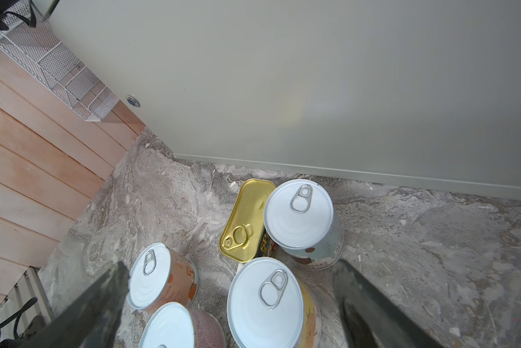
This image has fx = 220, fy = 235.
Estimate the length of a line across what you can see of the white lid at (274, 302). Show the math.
Physical size ≈ 7.3 cm
Edge pixels: (227, 302), (303, 302)
Size in the image = 303 - 227 = 76 px
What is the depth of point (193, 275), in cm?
31.4
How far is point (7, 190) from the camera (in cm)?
57.1
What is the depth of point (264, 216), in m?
0.252
